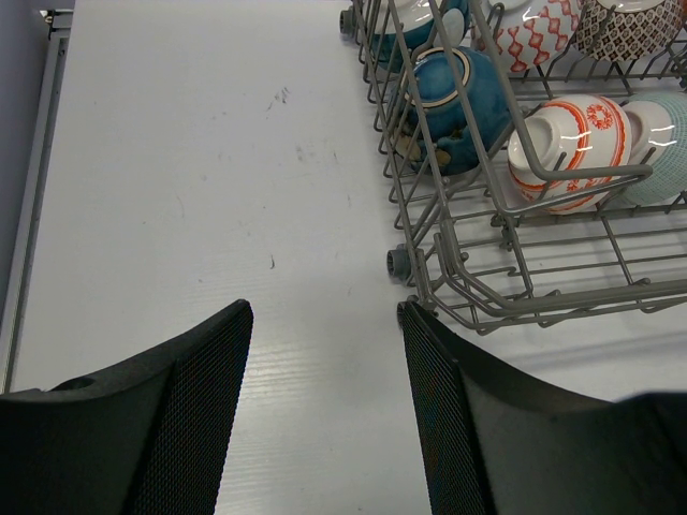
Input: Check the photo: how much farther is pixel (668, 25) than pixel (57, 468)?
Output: 39.2 centimeters
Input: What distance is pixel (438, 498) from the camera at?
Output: 9.7 centimeters
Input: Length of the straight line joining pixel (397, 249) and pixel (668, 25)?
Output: 38.5 centimeters
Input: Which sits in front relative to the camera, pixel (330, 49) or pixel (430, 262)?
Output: pixel (430, 262)
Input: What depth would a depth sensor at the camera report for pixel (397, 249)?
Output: 40.4 centimeters
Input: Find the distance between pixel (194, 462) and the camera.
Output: 9.5 centimeters
